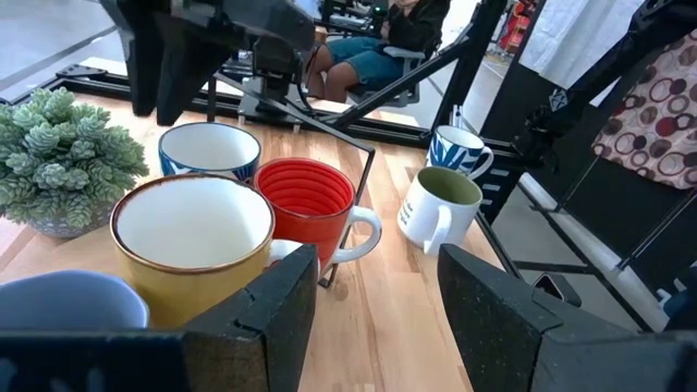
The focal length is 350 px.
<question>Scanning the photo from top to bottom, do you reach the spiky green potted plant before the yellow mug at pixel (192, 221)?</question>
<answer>Yes.</answer>
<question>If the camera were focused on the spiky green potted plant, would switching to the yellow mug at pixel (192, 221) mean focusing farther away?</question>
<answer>No.</answer>
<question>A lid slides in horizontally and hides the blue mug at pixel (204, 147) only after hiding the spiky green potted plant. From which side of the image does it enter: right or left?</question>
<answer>Left.</answer>
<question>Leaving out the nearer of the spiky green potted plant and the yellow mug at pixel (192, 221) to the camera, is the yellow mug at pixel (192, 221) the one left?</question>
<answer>No.</answer>
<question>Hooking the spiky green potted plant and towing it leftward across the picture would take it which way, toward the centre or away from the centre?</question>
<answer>Away from the centre.</answer>
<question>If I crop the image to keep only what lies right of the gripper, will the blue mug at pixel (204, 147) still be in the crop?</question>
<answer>No.</answer>
